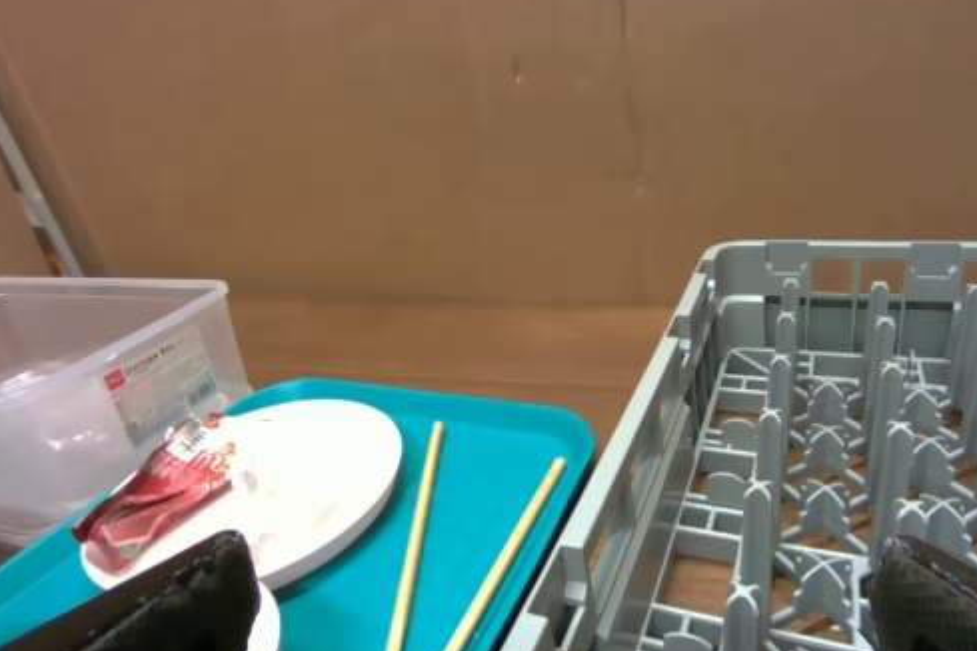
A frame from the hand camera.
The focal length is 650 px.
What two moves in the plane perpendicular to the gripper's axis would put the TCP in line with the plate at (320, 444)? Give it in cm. 17.2 left, 19.1 down
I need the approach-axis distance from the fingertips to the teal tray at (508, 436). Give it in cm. 31.0
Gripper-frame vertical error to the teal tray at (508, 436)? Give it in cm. 18.4 down
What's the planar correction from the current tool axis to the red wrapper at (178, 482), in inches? 9.5 left, 7.2 down
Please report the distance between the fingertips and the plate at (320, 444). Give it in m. 0.401
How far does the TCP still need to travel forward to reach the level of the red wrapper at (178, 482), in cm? 25.5
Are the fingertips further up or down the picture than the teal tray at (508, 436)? down
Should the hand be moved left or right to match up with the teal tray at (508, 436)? left
